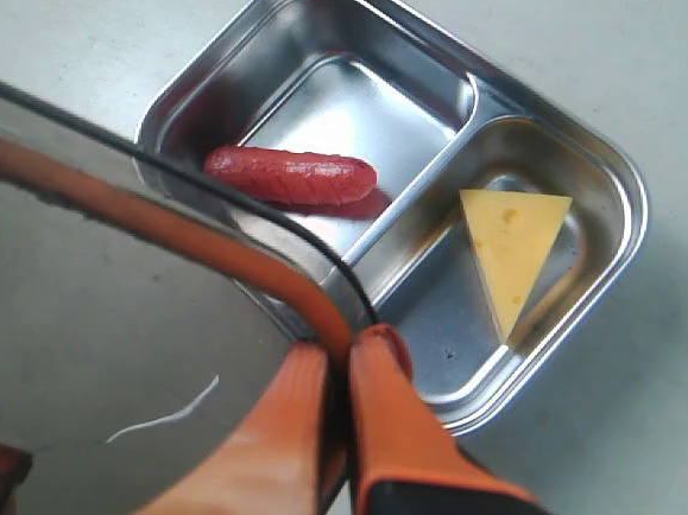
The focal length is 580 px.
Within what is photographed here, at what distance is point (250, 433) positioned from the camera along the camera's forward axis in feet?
0.268

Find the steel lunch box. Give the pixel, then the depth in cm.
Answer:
[607,171], 24.9 cm

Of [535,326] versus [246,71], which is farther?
[246,71]

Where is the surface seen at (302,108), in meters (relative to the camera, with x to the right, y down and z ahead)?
(-0.025, -0.090, 0.348)

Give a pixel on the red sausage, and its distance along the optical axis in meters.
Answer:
(290, 178), 0.309 meters

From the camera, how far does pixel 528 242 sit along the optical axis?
26.8 centimetres

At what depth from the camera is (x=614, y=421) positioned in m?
0.276

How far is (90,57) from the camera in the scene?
0.397m

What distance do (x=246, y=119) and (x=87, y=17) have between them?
0.163 metres

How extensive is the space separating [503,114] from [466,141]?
2.1cm

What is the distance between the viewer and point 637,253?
22.9cm

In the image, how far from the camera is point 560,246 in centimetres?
29.6

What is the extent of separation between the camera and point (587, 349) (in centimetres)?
28.6

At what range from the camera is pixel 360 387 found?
0.310 ft

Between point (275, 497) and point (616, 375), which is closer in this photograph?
point (275, 497)

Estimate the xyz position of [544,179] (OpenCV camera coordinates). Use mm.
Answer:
(101, -39, 295)

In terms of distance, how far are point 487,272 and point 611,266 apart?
0.174 ft

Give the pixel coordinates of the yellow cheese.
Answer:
(510, 242)

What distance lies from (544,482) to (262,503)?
0.245 meters
